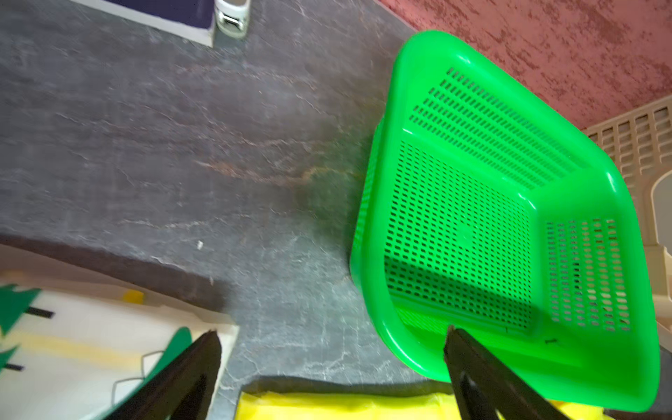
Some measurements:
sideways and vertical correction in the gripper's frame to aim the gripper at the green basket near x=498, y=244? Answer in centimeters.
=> right by 22.9 centimetres, then down by 10.1 centimetres
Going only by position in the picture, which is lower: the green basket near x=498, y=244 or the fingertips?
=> the fingertips
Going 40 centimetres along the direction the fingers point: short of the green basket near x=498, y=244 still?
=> nope
